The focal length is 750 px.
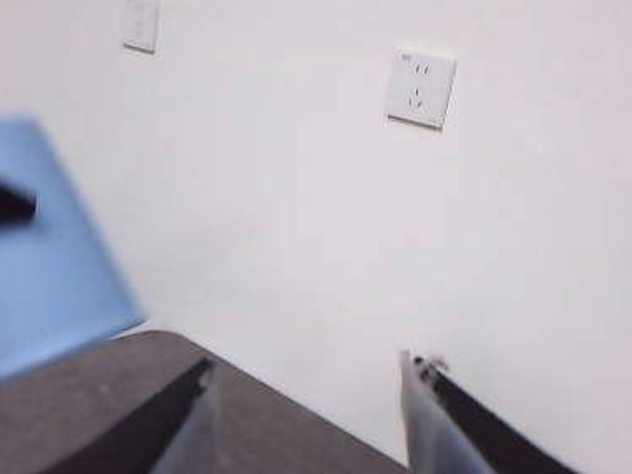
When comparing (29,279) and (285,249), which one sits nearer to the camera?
(29,279)

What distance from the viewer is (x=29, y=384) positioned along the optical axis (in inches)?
41.36

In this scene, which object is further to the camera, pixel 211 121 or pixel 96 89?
pixel 96 89

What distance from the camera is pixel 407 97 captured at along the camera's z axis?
3.036ft

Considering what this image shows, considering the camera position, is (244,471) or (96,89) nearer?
(244,471)

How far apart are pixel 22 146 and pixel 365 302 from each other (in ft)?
2.317

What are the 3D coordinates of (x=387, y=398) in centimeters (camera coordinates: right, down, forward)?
(9.7, 22.0, 102.6)

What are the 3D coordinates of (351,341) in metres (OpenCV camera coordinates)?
(0.050, 0.145, 1.045)

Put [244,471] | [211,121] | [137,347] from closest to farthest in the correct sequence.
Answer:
[244,471] < [211,121] < [137,347]

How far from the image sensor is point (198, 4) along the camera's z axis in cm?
109.7

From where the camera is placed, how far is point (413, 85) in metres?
0.918

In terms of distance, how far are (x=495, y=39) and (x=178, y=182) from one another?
0.562 metres

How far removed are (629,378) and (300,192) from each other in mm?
482

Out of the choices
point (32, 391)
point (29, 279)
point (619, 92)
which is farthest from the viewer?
point (32, 391)

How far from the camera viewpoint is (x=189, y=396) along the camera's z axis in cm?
11.0

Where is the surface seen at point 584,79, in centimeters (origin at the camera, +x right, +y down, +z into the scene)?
(28.5, -16.8, 79.7)

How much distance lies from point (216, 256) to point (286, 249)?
0.470ft

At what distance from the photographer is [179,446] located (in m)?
0.099

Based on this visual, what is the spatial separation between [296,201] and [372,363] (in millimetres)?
248

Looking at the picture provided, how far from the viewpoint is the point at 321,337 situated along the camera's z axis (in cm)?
107.8

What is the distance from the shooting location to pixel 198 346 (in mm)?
1246

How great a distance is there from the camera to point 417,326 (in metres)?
0.977

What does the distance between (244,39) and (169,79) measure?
165 mm
